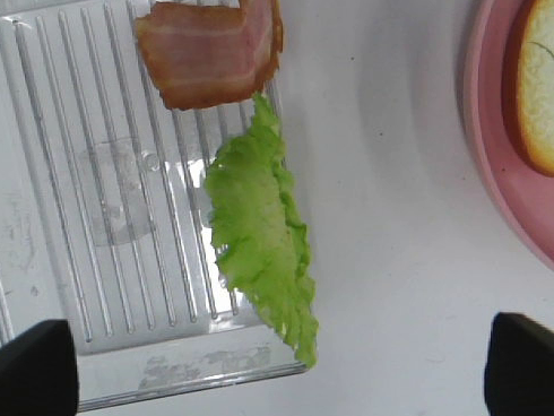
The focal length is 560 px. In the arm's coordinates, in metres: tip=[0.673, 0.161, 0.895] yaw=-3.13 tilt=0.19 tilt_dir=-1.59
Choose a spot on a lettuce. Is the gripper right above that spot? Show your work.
Lettuce: at (258, 228)
Spot straight below the gripper: (272, 222)
Error right in the picture ≈ -0.007 m
Error up in the picture ≈ -0.004 m
Picture right, in the arm's axes = (cos(yaw), sin(yaw)) = (cos(-3.13), sin(-3.13)) = (-1.000, -0.012)
Picture up, in the arm's axes = (-sin(yaw), cos(yaw)) = (0.012, -1.000)
Move = error right * picture right + error up * picture up = -0.007 * (-1.000, -0.012) + (-0.004) * (0.012, -1.000) = (0.007, 0.004) m
Target = tip + move = (0.673, 0.161) + (0.007, 0.004) = (0.680, 0.165) m
Length of the move = sqrt(0.007^2 + 0.004^2) = 0.008 m
Lined up (within 0.02 m)? 0.008 < 0.02, so yes
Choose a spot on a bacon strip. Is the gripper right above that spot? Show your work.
Bacon strip: at (208, 55)
Spot straight below the gripper: (272, 222)
Error right in the picture ≈ -0.032 m
Error up in the picture ≈ 0.078 m
Picture right, in the arm's axes = (cos(yaw), sin(yaw)) = (cos(-3.13), sin(-3.13)) = (-1.000, -0.012)
Picture up, in the arm's axes = (-sin(yaw), cos(yaw)) = (0.012, -1.000)
Move = error right * picture right + error up * picture up = -0.032 * (-1.000, -0.012) + 0.078 * (0.012, -1.000) = (0.033, -0.078) m
Target = tip + move = (0.673, 0.161) + (0.033, -0.078) = (0.706, 0.083) m
Length of the move = sqrt(0.033^2 + (-0.078)^2) = 0.085 m
Lined up (within 0.02 m)? 0.085 >= 0.02, so no
